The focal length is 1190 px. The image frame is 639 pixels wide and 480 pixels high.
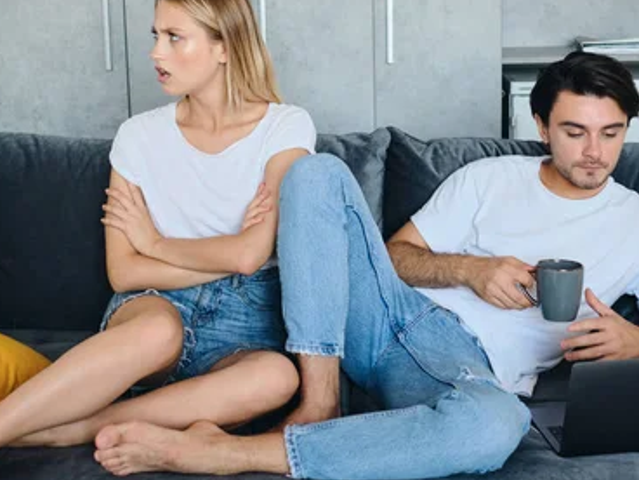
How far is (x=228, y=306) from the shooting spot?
229 cm

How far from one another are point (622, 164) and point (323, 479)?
3.37ft

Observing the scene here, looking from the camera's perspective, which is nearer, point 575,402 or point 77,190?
point 575,402

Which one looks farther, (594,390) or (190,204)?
(190,204)

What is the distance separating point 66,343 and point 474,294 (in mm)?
864

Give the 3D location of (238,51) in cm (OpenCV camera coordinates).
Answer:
(-16, -38, 237)

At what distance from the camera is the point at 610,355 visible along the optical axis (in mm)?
2094

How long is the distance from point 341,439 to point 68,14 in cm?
262

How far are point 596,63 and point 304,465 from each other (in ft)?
3.16

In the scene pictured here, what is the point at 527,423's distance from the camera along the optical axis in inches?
77.5

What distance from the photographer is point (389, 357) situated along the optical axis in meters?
2.21

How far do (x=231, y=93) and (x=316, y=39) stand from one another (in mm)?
1745

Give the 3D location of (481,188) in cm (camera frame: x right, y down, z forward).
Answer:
(32, -10, 239)

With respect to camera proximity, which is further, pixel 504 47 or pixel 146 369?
pixel 504 47

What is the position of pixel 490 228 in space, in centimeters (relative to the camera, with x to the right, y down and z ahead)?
(34, -2, 235)

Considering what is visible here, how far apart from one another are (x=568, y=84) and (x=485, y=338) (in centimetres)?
51

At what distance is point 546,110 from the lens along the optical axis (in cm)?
233

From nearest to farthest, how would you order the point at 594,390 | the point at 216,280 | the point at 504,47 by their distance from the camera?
the point at 594,390 < the point at 216,280 < the point at 504,47

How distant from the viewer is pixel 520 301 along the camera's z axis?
2.21 metres

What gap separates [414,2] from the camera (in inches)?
159

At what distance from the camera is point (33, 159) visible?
2591 mm

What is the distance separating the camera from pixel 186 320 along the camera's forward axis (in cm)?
227

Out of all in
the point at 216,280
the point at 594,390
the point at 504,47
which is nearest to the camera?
the point at 594,390
